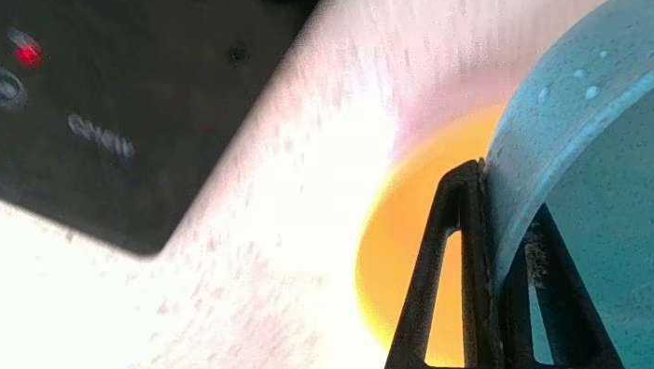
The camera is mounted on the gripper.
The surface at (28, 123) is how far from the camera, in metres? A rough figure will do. 0.23 m.
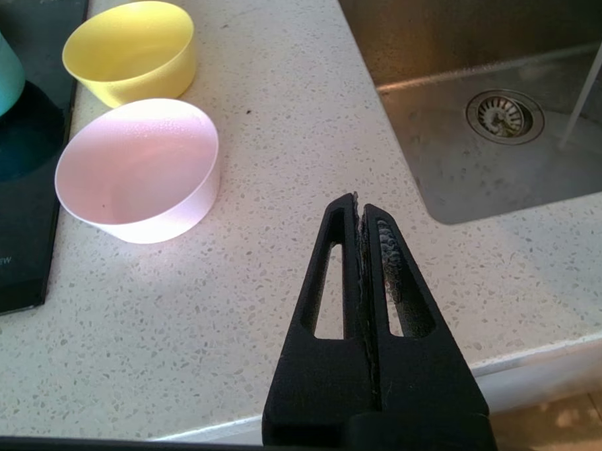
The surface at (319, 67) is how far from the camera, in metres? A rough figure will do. 0.44 m.
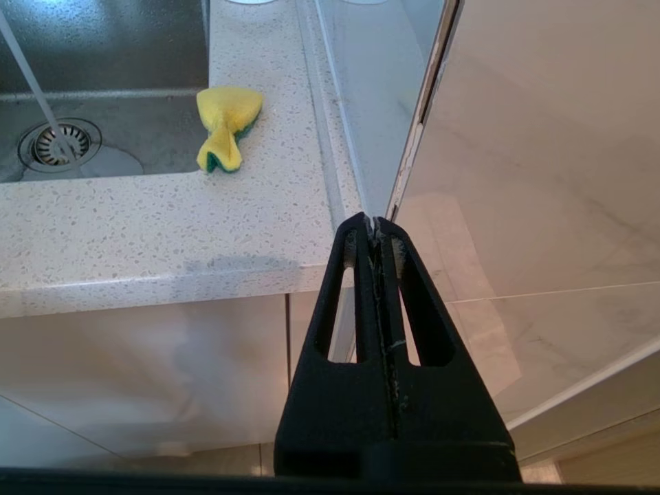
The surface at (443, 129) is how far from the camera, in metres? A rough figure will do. 0.18 m.
